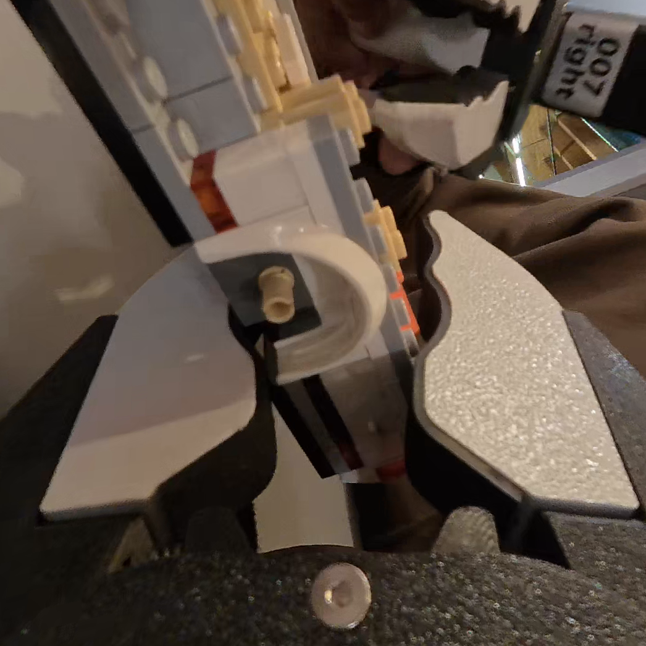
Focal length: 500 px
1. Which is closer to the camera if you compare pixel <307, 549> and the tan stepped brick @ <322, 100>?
the tan stepped brick @ <322, 100>
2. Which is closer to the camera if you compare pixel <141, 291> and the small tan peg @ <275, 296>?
the small tan peg @ <275, 296>
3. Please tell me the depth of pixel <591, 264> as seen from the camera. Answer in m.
about 0.347 m
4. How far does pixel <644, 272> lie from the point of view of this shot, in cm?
about 33.2 cm
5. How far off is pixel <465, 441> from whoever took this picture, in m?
about 0.071 m
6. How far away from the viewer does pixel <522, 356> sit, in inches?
about 3.3 in
